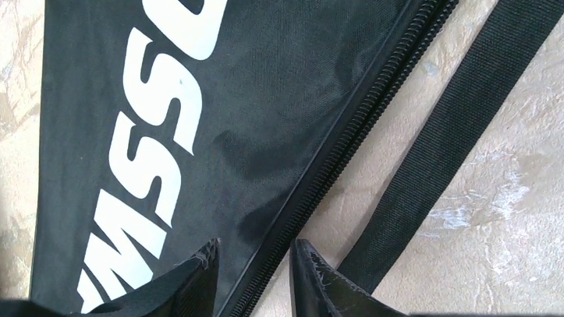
Q1. How far are you from the black strap seen at (458, 132)? Measure from the fingertips.
A1. roughly 91 mm

